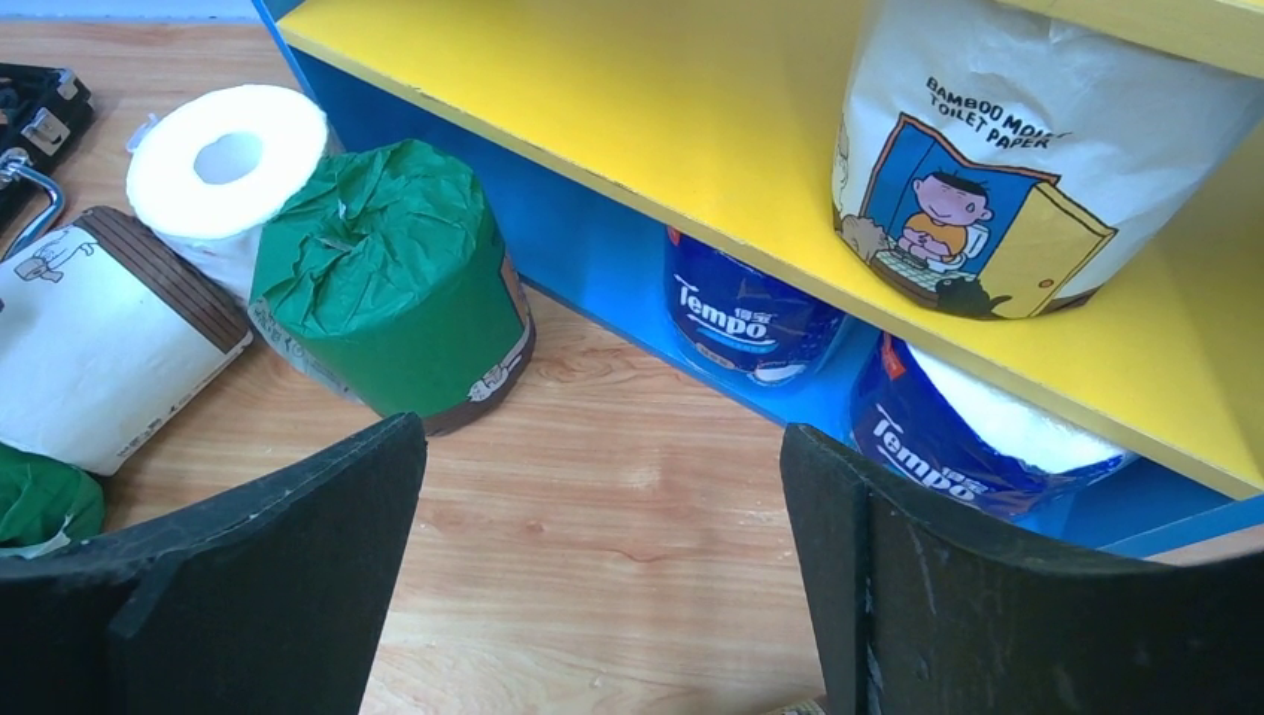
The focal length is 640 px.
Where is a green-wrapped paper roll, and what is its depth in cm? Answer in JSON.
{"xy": [388, 289], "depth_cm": 28.7}
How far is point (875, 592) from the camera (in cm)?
9.1
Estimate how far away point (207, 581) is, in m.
0.074
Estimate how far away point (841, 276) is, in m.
0.253
